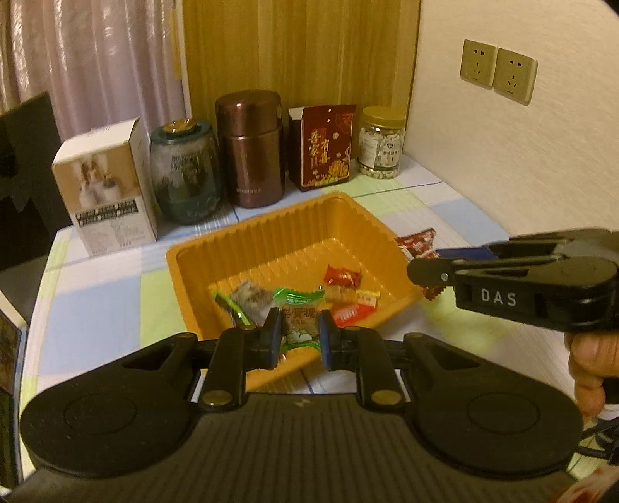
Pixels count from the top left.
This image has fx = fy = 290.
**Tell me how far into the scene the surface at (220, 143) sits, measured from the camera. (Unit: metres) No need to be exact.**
0.46 m from the camera.

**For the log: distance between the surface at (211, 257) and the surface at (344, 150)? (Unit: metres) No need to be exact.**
About 0.33 m.

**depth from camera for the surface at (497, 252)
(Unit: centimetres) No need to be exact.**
The surface at (497, 252) sits about 17 cm away.

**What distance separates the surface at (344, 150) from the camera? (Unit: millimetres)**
Close to 535 mm.

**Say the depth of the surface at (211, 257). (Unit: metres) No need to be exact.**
Roughly 0.37 m from the viewpoint.

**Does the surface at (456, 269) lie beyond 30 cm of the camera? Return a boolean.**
false

